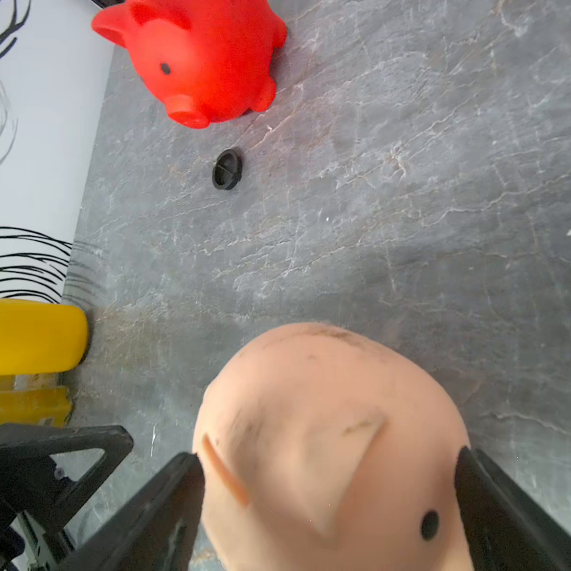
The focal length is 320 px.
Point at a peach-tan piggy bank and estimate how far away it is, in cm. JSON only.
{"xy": [329, 441], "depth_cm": 9.6}
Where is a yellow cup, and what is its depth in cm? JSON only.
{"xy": [28, 338], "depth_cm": 36.4}
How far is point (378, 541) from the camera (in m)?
0.090
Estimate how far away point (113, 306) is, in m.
0.390
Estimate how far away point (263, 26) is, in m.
0.246
